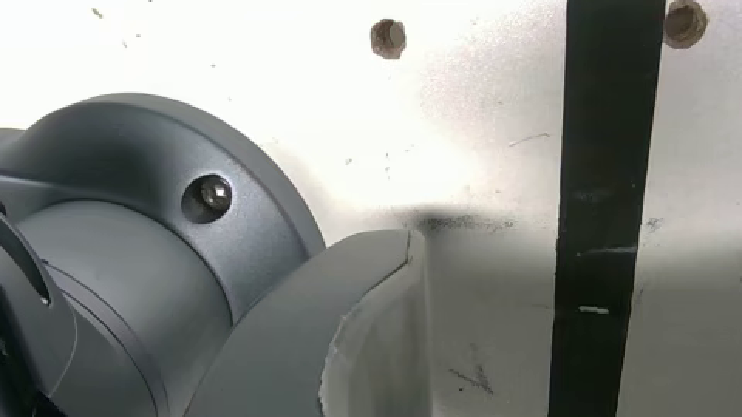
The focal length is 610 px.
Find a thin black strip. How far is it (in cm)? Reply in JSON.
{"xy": [617, 10], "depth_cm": 12.6}
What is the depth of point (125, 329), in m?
0.132
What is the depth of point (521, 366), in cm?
18.0
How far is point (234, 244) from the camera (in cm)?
15.8
